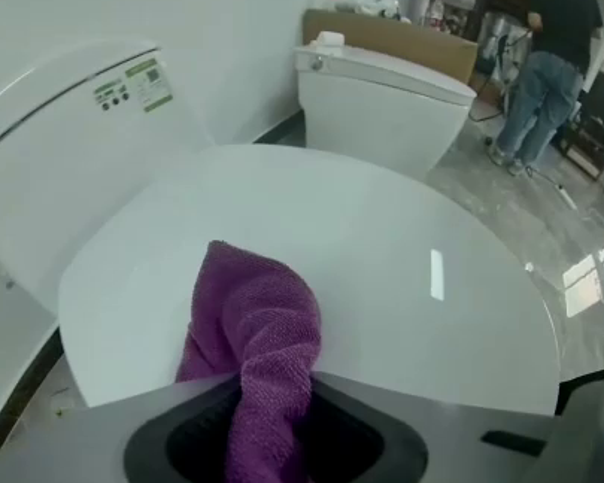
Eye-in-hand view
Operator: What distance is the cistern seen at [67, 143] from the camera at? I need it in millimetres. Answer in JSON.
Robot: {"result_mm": 191}
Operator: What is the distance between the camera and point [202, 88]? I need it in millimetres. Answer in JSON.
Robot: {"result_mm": 655}
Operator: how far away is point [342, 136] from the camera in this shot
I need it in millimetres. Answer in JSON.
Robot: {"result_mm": 942}
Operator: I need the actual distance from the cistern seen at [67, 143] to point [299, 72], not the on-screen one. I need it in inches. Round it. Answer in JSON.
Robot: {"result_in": 33}
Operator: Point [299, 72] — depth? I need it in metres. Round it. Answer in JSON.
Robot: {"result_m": 0.78}
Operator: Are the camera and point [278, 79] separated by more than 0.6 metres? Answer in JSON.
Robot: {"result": true}
